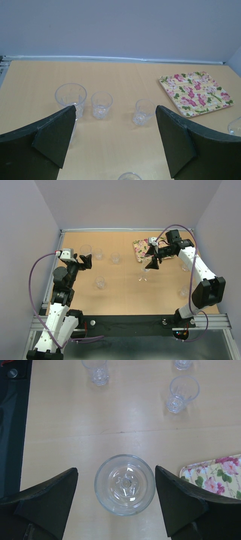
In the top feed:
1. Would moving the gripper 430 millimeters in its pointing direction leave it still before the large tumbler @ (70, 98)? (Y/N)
N.
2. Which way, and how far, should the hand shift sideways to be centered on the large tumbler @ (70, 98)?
Should be 15.4 centimeters left.
